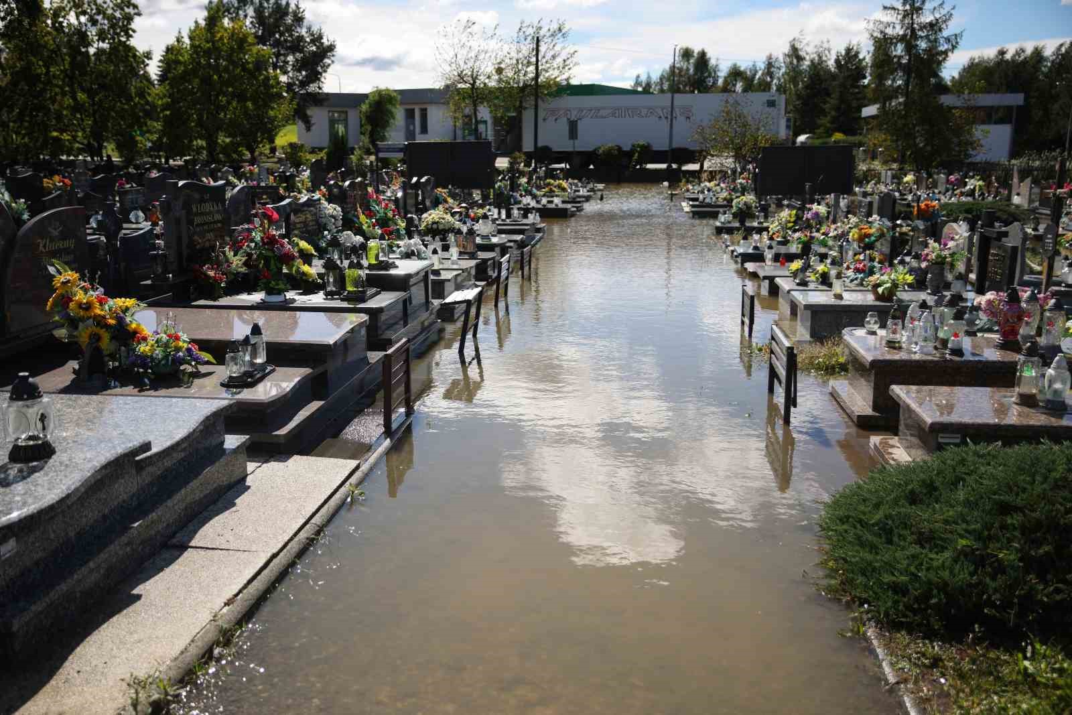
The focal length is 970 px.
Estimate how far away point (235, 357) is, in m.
8.766
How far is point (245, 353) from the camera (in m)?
8.875
